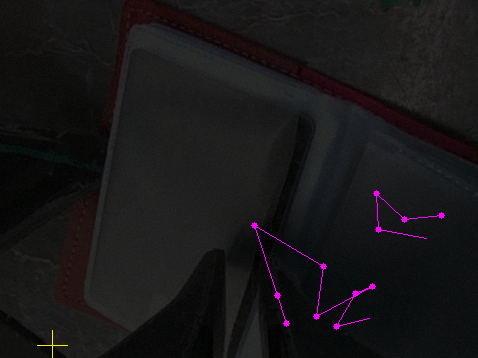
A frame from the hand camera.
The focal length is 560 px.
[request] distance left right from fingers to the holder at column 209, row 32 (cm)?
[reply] left: 0.7 centimeters
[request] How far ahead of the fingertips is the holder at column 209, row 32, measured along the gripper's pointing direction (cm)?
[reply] roughly 4.8 centimeters
